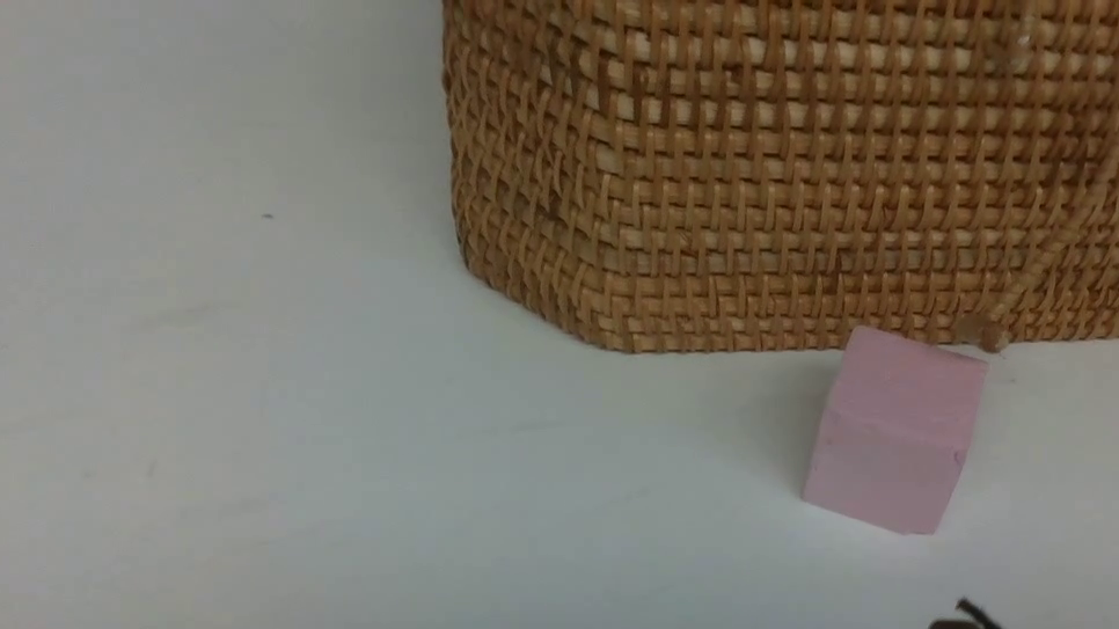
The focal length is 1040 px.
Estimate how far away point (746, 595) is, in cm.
24.8
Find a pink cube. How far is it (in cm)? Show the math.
Position in the image: (905, 392)
Edge pixels: (868, 522), (922, 344)
Apparent size = sqrt((922 - 868)**2 + (522 - 344)**2) = 186 px
True size ~ 4.6 cm
Depth = focal length * true size / apparent size = 1040 * 4.6 / 186 = 25.7 cm
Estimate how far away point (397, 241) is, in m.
0.329
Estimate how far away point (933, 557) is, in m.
0.262
